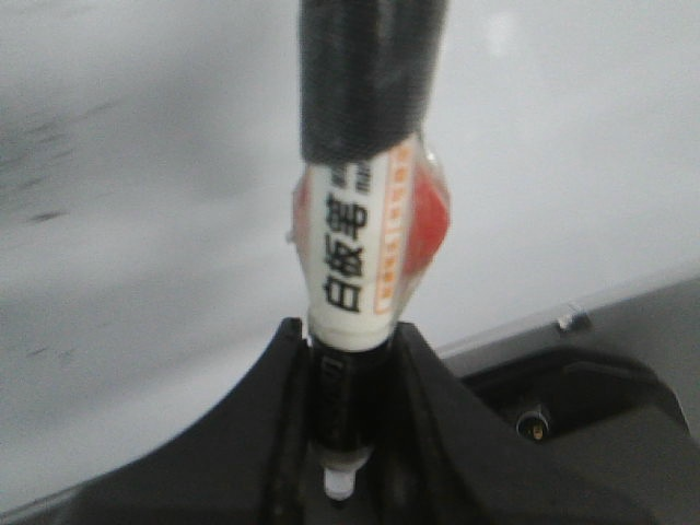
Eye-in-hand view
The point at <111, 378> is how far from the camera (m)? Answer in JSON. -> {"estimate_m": 0.236}
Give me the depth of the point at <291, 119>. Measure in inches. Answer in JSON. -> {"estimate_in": 6.3}
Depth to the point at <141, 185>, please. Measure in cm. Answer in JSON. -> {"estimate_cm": 16.2}
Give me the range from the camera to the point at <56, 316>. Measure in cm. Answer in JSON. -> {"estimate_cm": 19.5}
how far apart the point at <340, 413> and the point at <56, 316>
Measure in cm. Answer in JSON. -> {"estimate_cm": 13.8}
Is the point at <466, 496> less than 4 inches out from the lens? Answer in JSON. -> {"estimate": true}
